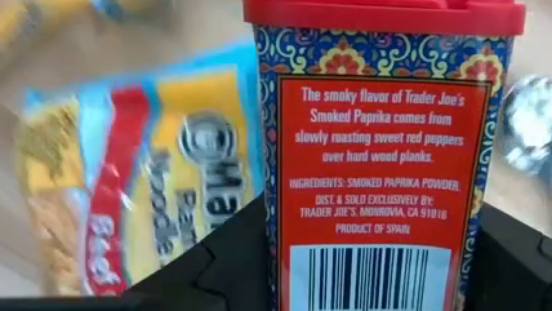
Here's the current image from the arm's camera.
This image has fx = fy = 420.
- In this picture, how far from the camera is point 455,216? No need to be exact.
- 3 in
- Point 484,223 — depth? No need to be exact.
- 3 in
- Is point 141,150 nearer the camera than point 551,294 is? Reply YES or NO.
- NO
